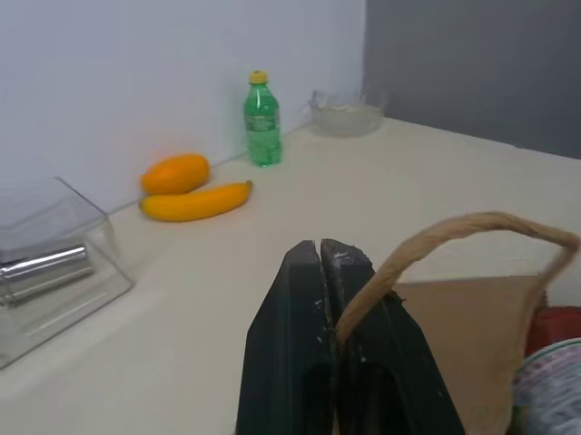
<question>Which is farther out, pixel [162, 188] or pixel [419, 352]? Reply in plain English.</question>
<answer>Of pixel [162, 188] and pixel [419, 352], the more remote from the camera is pixel [162, 188].</answer>
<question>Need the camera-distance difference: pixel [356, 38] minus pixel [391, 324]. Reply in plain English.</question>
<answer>The extra depth of pixel [356, 38] over pixel [391, 324] is 31.8 in.</answer>
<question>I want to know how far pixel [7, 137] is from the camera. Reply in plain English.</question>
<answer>Pixel [7, 137] lies at roughly 17.5 in from the camera.</answer>
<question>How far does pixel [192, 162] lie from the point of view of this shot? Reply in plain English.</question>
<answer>From where the picture was taken, pixel [192, 162] is about 23.8 in away.</answer>
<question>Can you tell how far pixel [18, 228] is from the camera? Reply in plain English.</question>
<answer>From the viewpoint of this photo, pixel [18, 228] is 18.6 in away.</answer>
